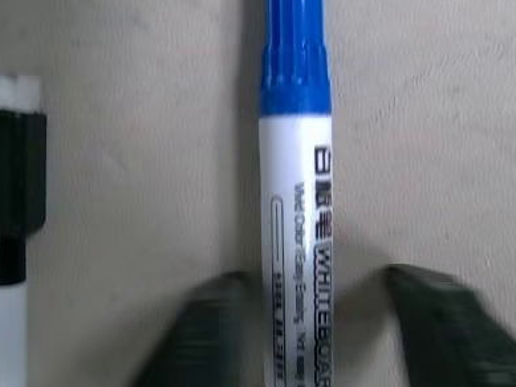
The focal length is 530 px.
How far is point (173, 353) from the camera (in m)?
0.083
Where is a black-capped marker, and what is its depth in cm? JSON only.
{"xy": [3, 305], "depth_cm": 10.6}
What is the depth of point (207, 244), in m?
0.108
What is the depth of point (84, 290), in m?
0.110
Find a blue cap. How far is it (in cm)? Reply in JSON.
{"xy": [295, 39], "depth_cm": 9.4}
